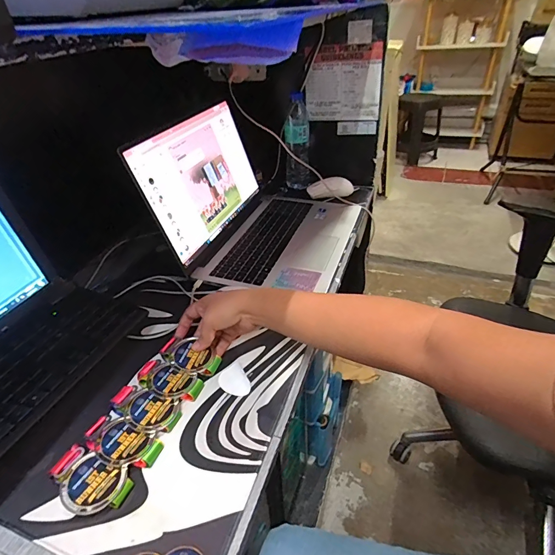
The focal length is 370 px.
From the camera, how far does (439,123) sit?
253.4 centimetres

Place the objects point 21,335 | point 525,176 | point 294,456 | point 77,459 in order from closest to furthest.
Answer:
point 77,459, point 21,335, point 294,456, point 525,176

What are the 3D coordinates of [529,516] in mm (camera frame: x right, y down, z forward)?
(619, 587, 899)

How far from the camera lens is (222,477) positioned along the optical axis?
393 millimetres

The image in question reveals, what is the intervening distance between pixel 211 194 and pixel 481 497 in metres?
1.01

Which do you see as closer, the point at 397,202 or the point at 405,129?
the point at 397,202

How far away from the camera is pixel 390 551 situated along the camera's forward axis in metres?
0.46

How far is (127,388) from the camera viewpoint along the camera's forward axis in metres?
0.47

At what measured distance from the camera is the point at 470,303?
99.0 centimetres

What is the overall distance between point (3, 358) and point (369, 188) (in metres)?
0.81

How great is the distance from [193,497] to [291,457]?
0.64m

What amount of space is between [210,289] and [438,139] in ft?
8.10

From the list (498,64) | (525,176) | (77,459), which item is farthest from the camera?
(498,64)

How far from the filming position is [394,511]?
3.061 ft

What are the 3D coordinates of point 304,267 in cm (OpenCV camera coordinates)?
(4.9, -1.8, 65.5)

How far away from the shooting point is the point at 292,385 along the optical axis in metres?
0.48

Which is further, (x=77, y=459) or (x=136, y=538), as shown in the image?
(x=77, y=459)

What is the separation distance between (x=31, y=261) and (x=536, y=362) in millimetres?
578

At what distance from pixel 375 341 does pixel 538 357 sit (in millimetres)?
150

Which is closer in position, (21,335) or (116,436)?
(116,436)

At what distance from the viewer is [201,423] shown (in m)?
0.44

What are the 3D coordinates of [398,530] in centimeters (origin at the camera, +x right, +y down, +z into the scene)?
(29.9, 62.3, 90.1)

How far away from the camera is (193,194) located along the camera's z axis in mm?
694
